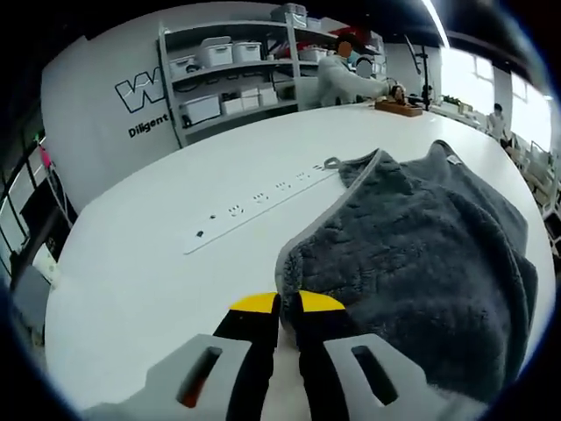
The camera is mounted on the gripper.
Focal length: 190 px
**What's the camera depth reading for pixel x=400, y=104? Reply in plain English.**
Somewhere near 33.4 in.

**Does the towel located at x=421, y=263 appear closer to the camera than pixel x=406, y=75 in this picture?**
yes

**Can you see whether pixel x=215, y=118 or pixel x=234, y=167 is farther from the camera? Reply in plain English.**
I'd go with pixel x=215, y=118.

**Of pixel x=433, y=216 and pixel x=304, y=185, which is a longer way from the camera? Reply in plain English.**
Probably pixel x=304, y=185.

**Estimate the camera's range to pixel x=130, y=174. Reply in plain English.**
65.0 in from the camera.

